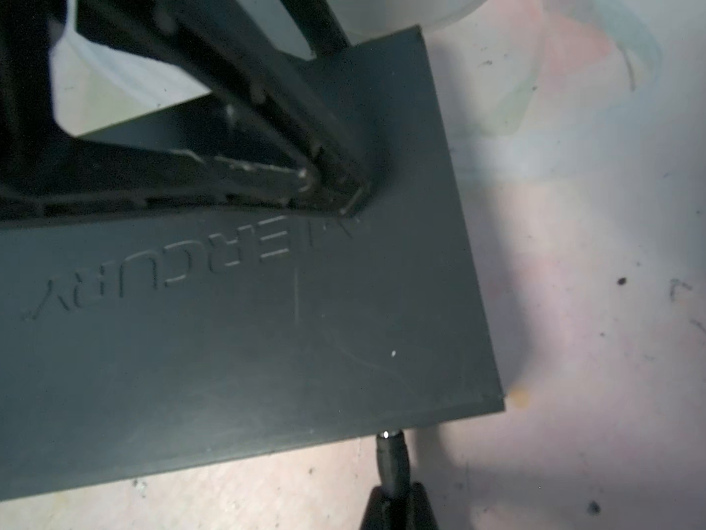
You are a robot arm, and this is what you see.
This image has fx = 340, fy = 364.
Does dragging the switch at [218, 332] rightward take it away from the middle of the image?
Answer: No
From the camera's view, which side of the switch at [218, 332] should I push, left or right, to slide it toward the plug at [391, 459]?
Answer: Left
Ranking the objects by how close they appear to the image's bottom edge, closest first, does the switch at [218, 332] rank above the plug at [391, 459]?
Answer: No
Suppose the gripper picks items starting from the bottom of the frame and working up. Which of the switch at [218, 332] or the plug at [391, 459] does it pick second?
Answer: The switch
